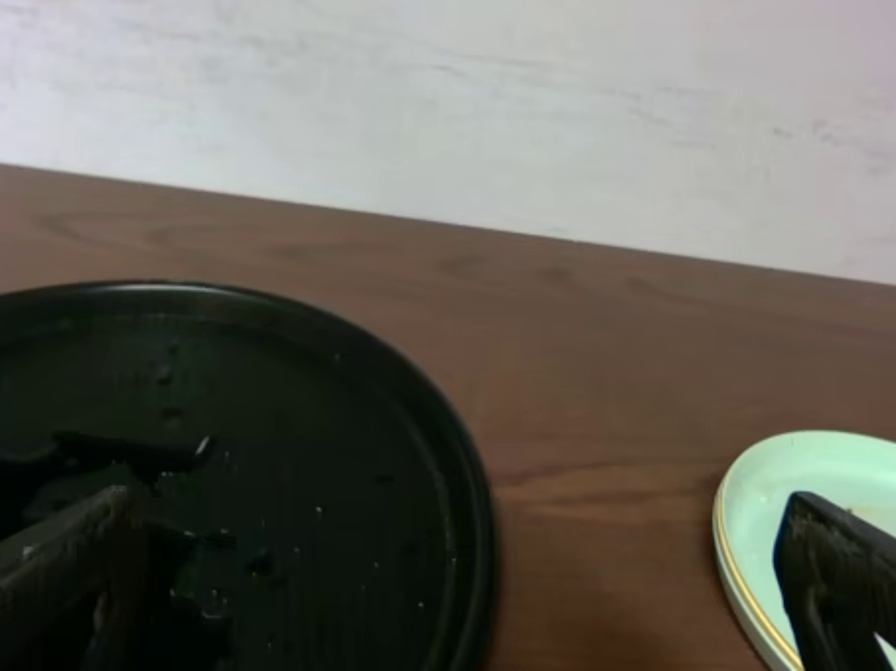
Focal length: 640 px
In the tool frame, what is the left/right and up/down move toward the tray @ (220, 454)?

11.7 centimeters to the left / 12.5 centimeters down

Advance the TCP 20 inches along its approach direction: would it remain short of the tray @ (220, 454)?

no

